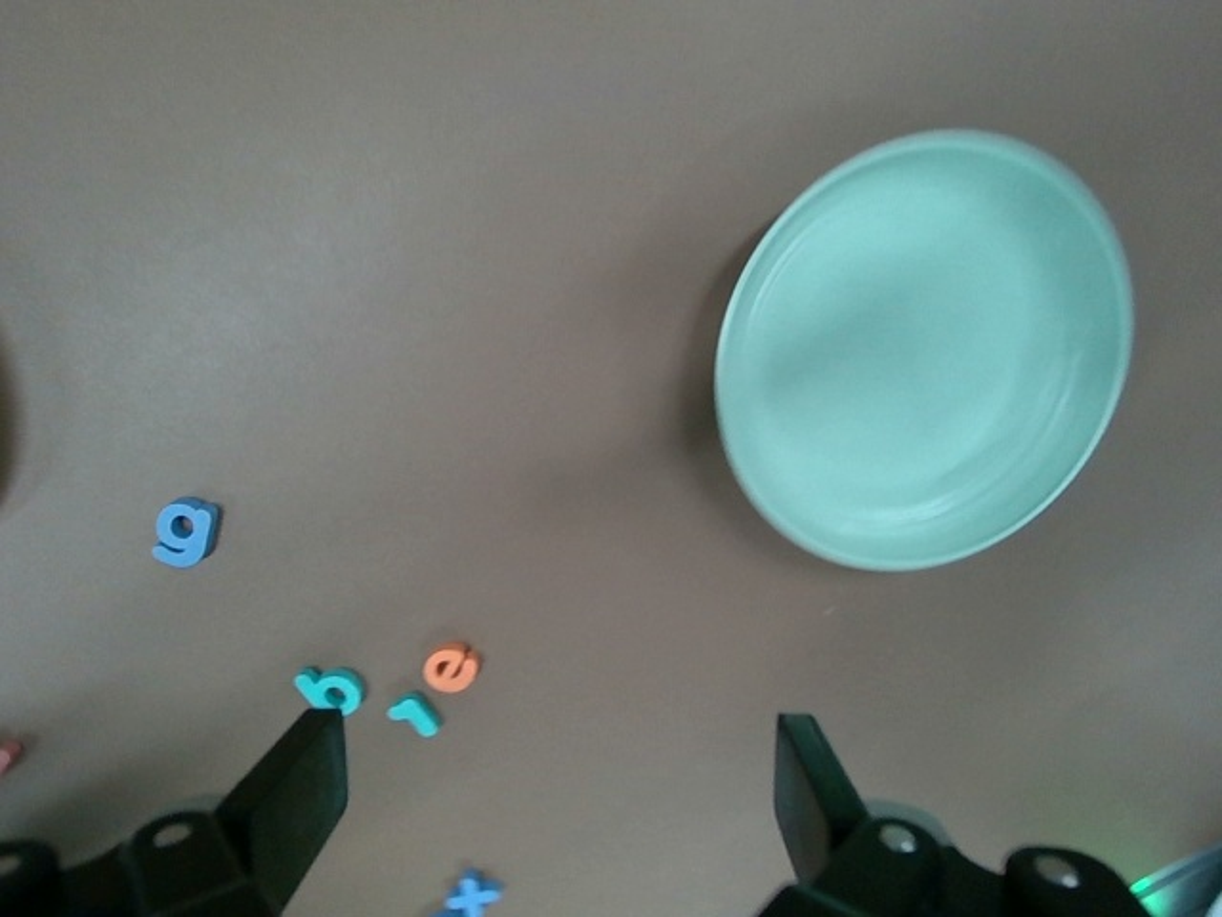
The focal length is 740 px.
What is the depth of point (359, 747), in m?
0.396
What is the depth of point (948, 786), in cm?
44.0
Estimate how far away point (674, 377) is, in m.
0.353
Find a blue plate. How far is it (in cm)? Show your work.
Position in the image: (923, 352)
Edges: (762, 512), (1086, 188)
Apparent size = sqrt((1086 - 762)**2 + (512 - 188)**2) = 458 px
Real size ~ 20.0 cm
Depth = focal length * real size / apparent size = 740 * 20.0 / 458 = 32.3 cm
